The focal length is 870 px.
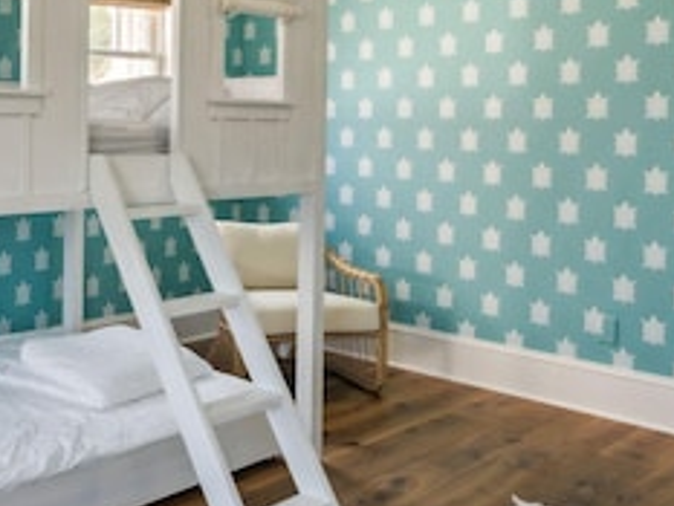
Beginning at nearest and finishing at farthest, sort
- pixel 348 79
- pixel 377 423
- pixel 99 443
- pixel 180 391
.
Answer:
pixel 180 391 → pixel 99 443 → pixel 377 423 → pixel 348 79

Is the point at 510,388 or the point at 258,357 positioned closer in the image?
the point at 258,357

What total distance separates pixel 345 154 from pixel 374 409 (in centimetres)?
136

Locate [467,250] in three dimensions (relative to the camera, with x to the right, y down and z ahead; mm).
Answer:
(556, -35, 4377)

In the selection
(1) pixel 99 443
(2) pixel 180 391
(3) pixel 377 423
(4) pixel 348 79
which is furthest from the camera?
(4) pixel 348 79

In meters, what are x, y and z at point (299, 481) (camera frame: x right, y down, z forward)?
(-0.12, 0.57, 2.37)

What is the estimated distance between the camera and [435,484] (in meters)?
3.23

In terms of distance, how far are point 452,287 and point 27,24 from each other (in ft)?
9.22

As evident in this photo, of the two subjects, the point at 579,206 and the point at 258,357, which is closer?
the point at 258,357

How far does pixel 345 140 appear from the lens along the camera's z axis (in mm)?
4667

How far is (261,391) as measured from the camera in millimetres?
2332

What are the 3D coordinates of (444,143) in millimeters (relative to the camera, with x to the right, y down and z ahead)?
(474, -535, 4376)

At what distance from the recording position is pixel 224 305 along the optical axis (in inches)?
93.7

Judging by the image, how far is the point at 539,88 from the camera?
162 inches

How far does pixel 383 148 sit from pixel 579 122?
925 millimetres

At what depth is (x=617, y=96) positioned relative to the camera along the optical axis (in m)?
3.95

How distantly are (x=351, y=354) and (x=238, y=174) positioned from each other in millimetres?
2022

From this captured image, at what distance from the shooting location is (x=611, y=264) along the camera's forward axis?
405 cm

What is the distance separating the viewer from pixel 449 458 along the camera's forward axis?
11.4 ft

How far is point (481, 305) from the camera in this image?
437 centimetres

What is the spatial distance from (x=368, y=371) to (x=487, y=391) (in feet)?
1.68

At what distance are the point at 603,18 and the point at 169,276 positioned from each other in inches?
92.6
